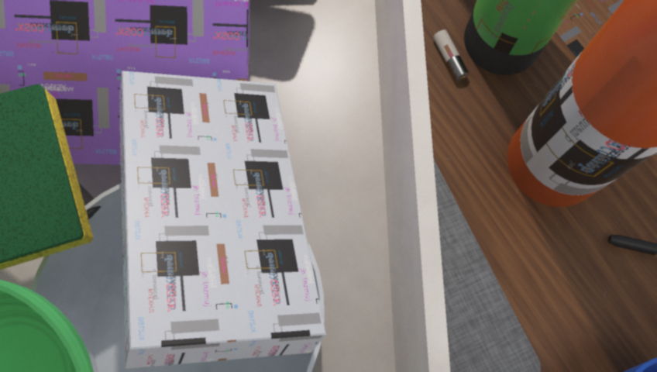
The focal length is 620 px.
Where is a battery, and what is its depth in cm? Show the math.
Pixel: (451, 55)
Edge pixels: (438, 31), (463, 78)
Apparent size = √((463 - 438)² + (78 - 31)²) = 53 px
True size ≈ 5.3 cm
Depth = focal length · true size / apparent size = 620 · 5.3 / 53 = 62.0 cm
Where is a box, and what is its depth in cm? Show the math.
Pixel: (211, 225)
Edge pixels: (122, 219), (301, 215)
Apparent size = √((301 - 122)² + (219 - 215)²) = 179 px
True size ≈ 11.0 cm
Depth = focal length · true size / apparent size = 620 · 11.0 / 179 = 38.1 cm
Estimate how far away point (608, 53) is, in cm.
37.7
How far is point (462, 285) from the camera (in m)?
0.545
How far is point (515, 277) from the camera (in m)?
0.548
